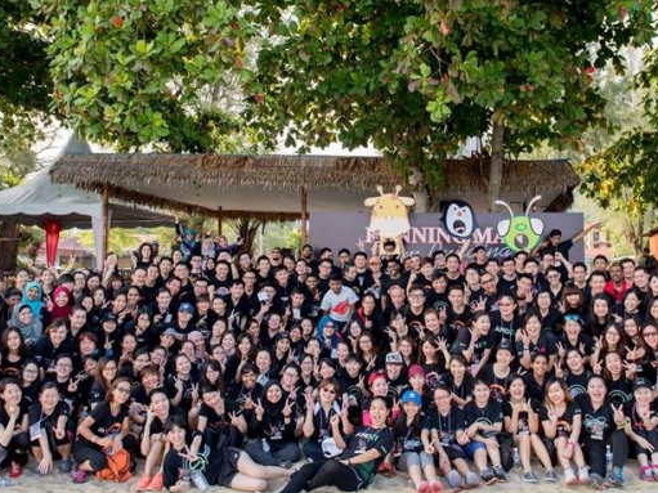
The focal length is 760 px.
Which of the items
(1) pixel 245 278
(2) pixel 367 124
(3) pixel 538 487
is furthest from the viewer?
(2) pixel 367 124

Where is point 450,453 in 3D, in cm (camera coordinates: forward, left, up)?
(626, -100, -171)

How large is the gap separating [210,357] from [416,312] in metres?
2.03

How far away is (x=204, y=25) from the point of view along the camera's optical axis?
25.7 feet

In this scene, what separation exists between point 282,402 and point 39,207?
8.77m

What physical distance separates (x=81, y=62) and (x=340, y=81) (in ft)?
10.1

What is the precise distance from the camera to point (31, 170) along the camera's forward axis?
30676mm

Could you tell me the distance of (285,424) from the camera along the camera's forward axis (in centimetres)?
666

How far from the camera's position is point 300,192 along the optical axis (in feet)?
40.3

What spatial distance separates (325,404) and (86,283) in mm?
3285

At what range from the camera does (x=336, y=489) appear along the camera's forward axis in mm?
6063

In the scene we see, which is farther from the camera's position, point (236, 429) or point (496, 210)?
point (496, 210)

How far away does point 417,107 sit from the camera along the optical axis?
9.73 m

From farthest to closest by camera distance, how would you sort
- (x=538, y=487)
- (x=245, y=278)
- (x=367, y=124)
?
(x=367, y=124)
(x=245, y=278)
(x=538, y=487)

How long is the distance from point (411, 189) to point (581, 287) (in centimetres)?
380

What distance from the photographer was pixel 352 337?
7.30 metres

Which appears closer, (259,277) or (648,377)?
(648,377)

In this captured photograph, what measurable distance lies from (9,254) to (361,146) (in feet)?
35.9

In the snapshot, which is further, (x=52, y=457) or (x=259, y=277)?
(x=259, y=277)

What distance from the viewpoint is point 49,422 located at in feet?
21.6

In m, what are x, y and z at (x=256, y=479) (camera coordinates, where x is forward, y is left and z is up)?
(6.13, 0.57, -1.86)

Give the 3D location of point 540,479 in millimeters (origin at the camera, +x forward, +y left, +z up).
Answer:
(6152, -1718, -1893)

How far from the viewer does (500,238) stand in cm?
960
